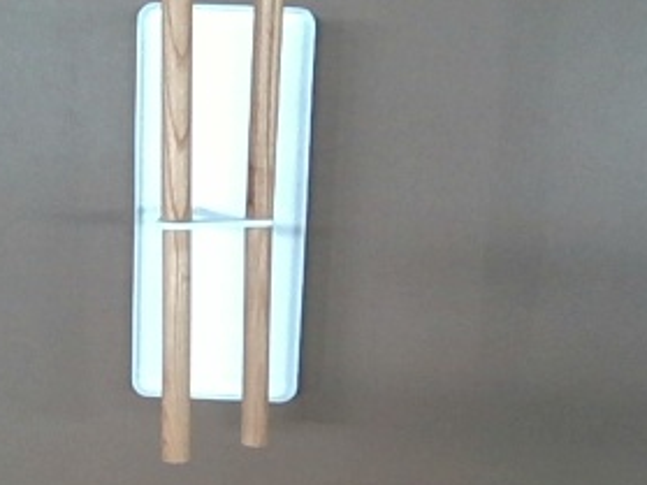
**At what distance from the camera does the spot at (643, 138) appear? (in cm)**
57.4 cm

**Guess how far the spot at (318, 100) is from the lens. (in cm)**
56.0 cm

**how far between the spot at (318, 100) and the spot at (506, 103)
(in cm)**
11.4 cm

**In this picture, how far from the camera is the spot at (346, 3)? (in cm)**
55.6 cm

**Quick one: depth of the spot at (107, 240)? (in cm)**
55.9 cm

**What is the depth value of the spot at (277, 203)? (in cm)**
55.5 cm

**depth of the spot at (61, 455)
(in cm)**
57.0 cm

